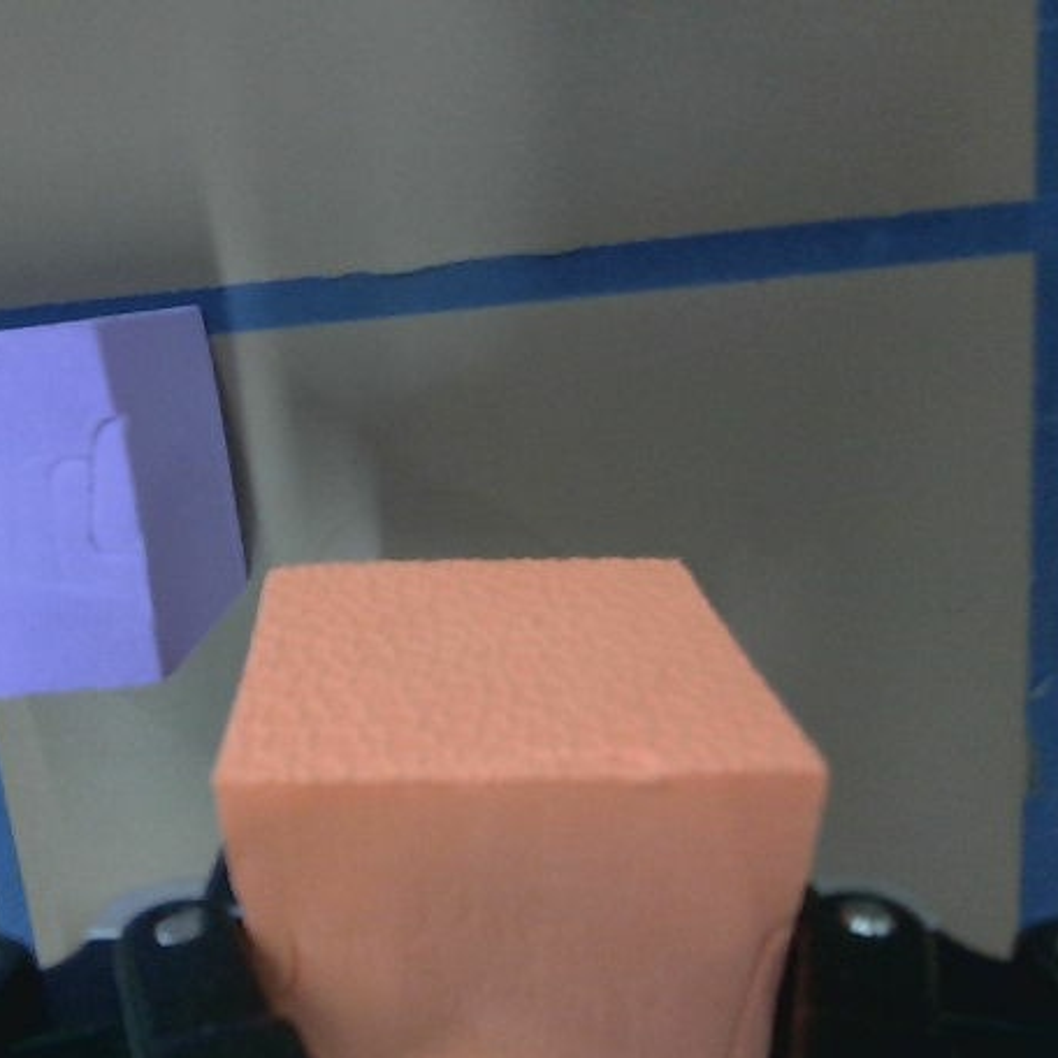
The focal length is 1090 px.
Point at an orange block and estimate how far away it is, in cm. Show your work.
Pixel: (520, 799)
Edge pixels: (226, 836), (815, 836)
Span in pixels = 815 - 226 = 589 px
True span: about 5.9 cm
Distance from the camera = focal length * true span / span in pixels = 1090 * 5.9 / 589 = 10.9 cm
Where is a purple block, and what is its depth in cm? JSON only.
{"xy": [15, 497], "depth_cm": 17.7}
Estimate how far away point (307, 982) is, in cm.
9.8
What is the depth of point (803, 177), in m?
0.21
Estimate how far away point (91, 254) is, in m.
0.22
